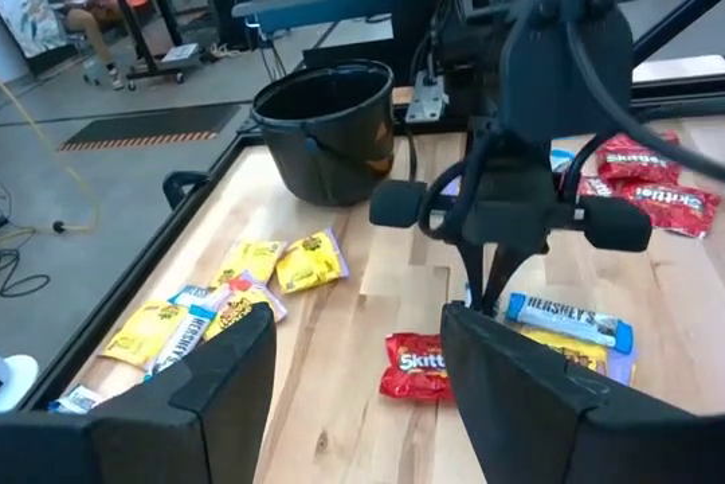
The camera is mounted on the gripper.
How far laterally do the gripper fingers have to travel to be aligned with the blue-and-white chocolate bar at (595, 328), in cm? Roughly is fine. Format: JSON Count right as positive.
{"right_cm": 21}

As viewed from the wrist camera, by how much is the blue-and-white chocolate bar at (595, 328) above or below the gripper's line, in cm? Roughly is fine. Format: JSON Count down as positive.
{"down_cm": 12}

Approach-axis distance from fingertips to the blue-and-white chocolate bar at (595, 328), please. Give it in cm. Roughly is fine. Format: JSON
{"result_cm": 21}

